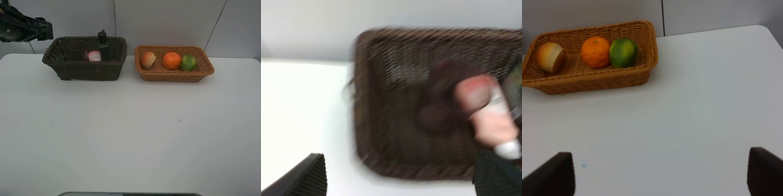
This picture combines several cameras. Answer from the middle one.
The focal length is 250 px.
Prompt: What lateral offset do the fingertips have to make up to be aligned with the tube at pixel (489, 114)?
A: 12.4cm left
B: 12.4cm right
Response: B

Prompt: Find the left/right offset of the cup at pixel (444, 93) relative to the tips of the gripper.
A: 7.4cm right
B: 7.4cm left
Response: A

Prompt: The cup at pixel (444, 93): how far in front of the fingers, along the direction the hand points?
A: 24.1cm
B: 11.1cm
Response: A

Prompt: What is the depth gap between the gripper fingertips and the tube at pixel (489, 114), along the approach direction only?
A: 11.9cm
B: 19.1cm
C: 4.6cm
D: 7.4cm
Response: B

